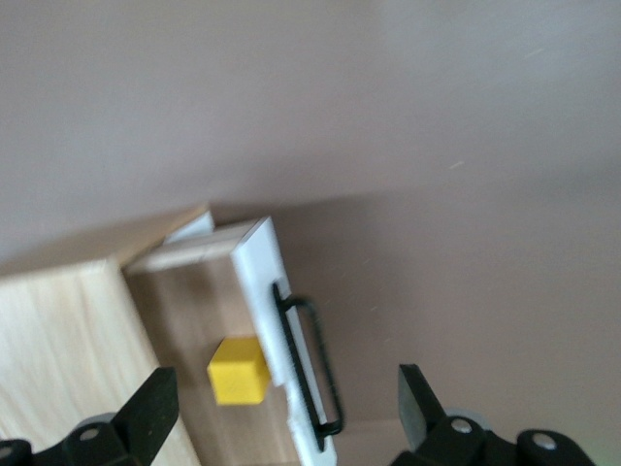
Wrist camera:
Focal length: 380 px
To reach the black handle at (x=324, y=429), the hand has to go right.
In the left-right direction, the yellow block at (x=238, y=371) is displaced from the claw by 6.5 cm left.
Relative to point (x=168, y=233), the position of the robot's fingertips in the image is lower.
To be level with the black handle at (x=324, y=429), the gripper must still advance 22.3 cm.
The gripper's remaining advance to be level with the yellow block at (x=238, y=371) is 21.6 cm.
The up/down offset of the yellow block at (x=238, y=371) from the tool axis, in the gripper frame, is 10.8 cm down.
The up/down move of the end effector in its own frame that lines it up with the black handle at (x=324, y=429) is 17.9 cm down.
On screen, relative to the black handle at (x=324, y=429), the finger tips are higher.
